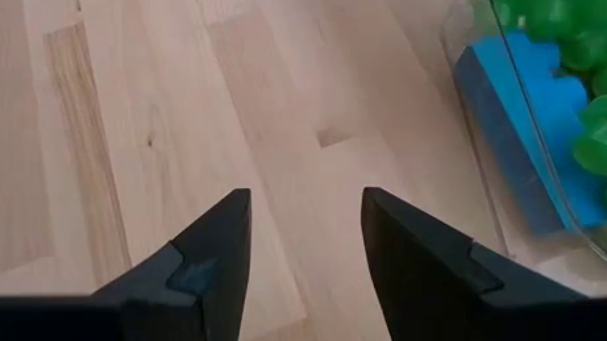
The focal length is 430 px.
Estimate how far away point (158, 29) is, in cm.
34.3
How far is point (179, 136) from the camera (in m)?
0.304
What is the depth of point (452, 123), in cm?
29.5
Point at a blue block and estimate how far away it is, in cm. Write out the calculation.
Pixel: (486, 77)
Endpoints: (496, 37), (592, 227)
Size in the image = √((592 − 496)² + (227 − 37)²) = 213 px
Physical size ≈ 12.8 cm
Distance = focal length × physical size ÷ size in the image = 430 × 12.8 ÷ 213 = 25.8 cm
